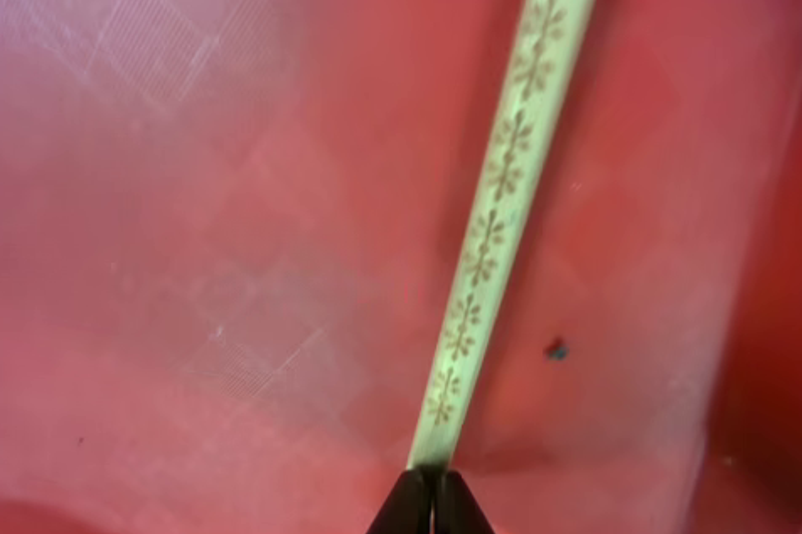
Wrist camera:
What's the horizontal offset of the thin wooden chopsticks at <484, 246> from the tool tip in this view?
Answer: right 0.3 inches
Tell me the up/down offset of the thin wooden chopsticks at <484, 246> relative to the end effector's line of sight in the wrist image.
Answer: up 1.7 inches
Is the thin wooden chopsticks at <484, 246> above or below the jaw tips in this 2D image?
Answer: above
